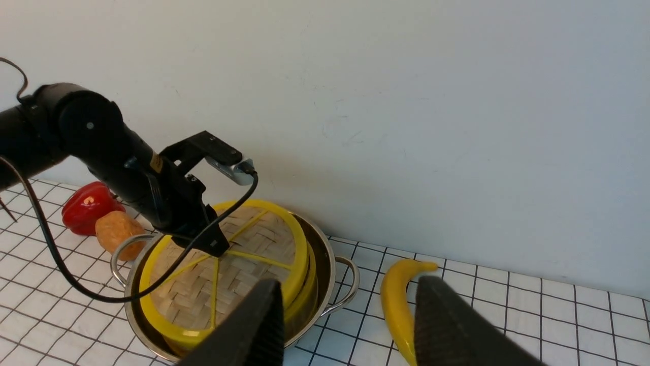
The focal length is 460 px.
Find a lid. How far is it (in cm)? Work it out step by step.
Location: (195, 299)
Opposite edges: (173, 340), (297, 222)
Apparent span = √((297 - 173)² + (340 - 222)²) = 171 px
True span ≈ 22.6 cm
Distance = focal length · true span / apparent span = 460 · 22.6 / 171 = 60.8 cm
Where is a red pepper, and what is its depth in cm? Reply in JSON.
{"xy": [91, 202], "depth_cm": 76.8}
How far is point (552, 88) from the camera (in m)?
0.521
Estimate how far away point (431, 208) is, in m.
0.683
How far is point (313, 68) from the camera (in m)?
0.588
